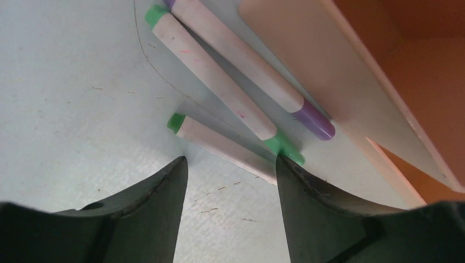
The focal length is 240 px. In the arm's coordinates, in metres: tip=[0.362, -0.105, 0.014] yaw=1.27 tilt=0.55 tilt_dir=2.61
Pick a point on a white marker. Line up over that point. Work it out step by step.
White marker: at (188, 129)
Going straight down, the gripper lands at: (231, 160)
Offset right in the image ≈ -0.025 m
Offset up in the image ≈ 0.024 m
Image right, in the arm's axes = (cos(yaw), sin(yaw)) = (cos(1.27), sin(1.27)) = (0.296, 0.955)
Image up, in the arm's axes = (-sin(yaw), cos(yaw)) = (-0.955, 0.296)
Move = offset right * image right + offset up * image up = -0.025 * (0.296, 0.955) + 0.024 * (-0.955, 0.296) = (-0.030, -0.017) m
Goal = tip + move = (0.362, -0.105) + (-0.030, -0.017) = (0.332, -0.122) m
Distance to move = sqrt((-0.030)^2 + (-0.017)^2) = 0.034 m
Lined up before moving (within 0.02 m)? 0.034 >= 0.02, so no
